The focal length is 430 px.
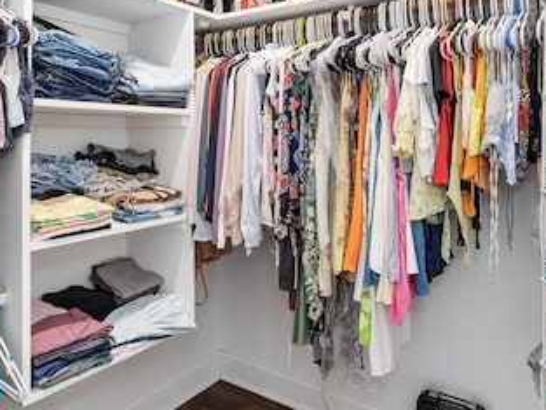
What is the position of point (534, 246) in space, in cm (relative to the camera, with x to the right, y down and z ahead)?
(93, 14, 145)

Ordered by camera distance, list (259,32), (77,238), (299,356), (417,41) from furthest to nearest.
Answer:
(299,356) > (259,32) > (77,238) > (417,41)

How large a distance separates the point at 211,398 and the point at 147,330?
2.69ft

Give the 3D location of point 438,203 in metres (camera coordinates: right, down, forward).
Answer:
(0.51, -0.01, 1.28)

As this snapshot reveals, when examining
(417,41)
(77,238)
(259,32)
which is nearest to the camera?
(417,41)

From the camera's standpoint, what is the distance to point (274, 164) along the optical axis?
5.10ft

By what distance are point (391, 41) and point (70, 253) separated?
146 cm

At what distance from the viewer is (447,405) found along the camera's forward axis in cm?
168

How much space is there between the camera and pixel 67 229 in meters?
1.44

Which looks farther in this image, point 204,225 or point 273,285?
point 273,285

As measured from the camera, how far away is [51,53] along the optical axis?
4.47 feet

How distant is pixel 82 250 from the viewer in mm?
1877

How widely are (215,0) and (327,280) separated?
1311 millimetres

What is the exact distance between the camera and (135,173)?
1823 millimetres

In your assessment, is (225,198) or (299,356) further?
(299,356)

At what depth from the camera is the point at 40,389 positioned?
4.73ft

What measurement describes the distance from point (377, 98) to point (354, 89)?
0.09 metres

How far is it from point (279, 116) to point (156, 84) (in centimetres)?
48

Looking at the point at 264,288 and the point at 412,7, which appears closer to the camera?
the point at 412,7

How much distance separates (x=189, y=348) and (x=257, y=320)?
1.18 feet

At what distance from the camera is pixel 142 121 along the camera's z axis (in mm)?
1879

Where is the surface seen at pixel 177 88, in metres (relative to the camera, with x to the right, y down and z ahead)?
(-0.36, -0.46, 1.65)

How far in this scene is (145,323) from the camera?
173 cm
